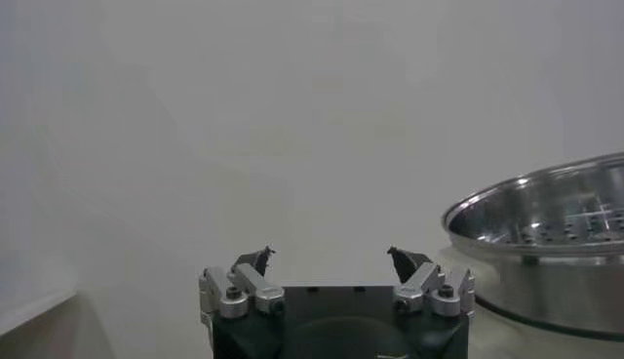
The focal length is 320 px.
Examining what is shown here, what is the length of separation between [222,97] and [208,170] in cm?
14.2

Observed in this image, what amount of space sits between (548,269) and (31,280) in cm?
85.1

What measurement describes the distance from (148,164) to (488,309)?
1.964ft

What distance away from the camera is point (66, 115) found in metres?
0.602

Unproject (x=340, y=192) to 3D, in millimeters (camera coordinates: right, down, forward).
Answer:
(53, 23, 631)

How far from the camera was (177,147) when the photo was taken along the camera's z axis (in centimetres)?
61.4

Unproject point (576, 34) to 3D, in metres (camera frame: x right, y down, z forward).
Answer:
(0.502, -0.278, 0.606)

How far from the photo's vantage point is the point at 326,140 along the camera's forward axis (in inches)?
24.31

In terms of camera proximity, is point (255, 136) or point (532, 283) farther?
point (255, 136)

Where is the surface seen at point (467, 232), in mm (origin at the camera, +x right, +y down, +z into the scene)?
(195, 66, 405)

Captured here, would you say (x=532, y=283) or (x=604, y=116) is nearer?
(x=532, y=283)

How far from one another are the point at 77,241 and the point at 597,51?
1.077 metres

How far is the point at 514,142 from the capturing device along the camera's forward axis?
0.621m

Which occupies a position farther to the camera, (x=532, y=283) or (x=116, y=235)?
(x=116, y=235)

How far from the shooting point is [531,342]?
0.905 ft

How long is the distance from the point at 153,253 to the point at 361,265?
418mm

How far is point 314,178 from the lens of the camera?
0.626m

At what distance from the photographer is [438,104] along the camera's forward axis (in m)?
0.612

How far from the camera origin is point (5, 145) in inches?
23.81

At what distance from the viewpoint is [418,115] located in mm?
614

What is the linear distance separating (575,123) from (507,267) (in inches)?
20.70
